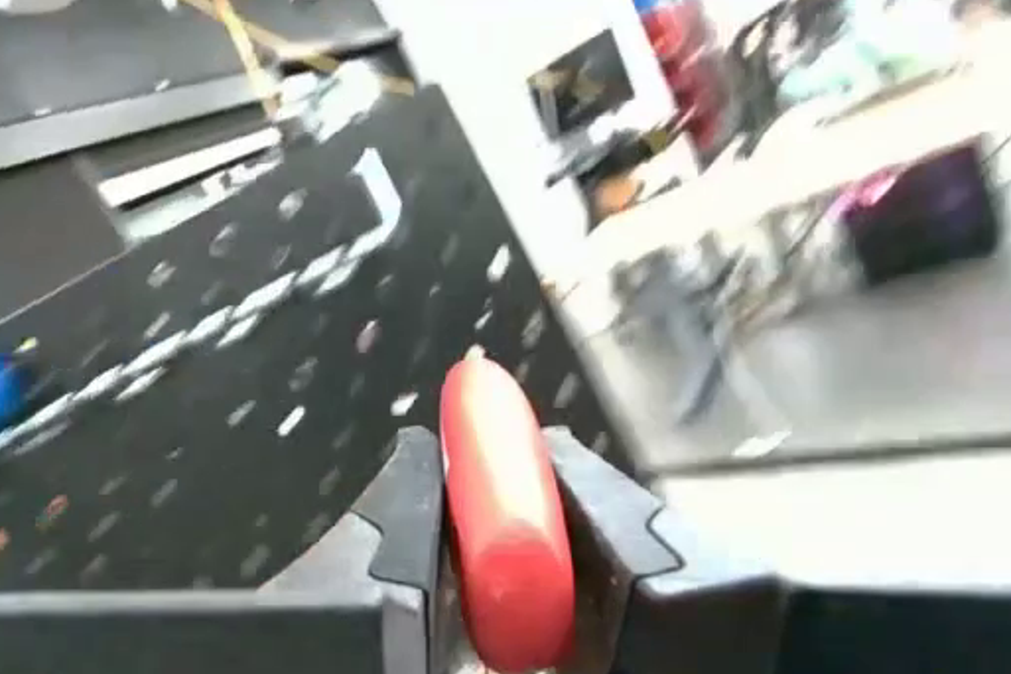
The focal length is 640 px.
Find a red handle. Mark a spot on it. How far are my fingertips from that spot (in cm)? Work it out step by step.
Where the fingertips would meet: pixel (487, 455), depth: about 10.9 cm
Red handle: pixel (499, 473), depth: about 8.1 cm
Ahead = object depth - fingertip depth = 8.1 - 10.9 = -2.8 cm
Right of the fingertips: about -0.1 cm
Down from the fingertips: about -0.2 cm
Distance = sqrt(ahead^2 + right^2 + down^2) = sqrt((-2.8)^2 + (-0.1)^2 + (-0.2)^2) = 2.8 cm
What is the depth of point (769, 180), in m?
2.073
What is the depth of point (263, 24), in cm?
375.4
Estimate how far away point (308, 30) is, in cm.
370.9
